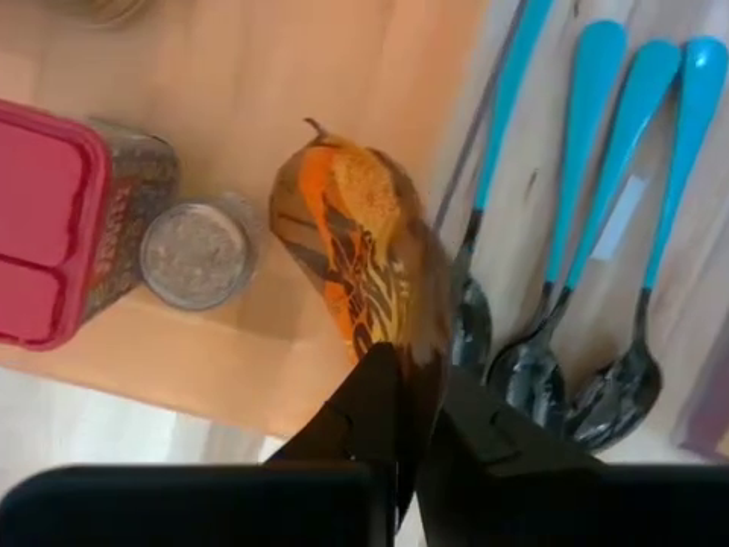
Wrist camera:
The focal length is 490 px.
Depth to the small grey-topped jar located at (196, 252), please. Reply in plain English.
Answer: As far as I can tell, the small grey-topped jar located at (196, 252) is 6.3 inches from the camera.
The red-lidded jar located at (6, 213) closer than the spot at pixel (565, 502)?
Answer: nope
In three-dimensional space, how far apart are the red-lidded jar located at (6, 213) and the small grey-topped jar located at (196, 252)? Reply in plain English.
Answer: The segment joining the red-lidded jar located at (6, 213) and the small grey-topped jar located at (196, 252) has a length of 2.1 inches.
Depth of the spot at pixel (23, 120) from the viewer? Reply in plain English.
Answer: The camera is separated from the spot at pixel (23, 120) by 4.7 inches.
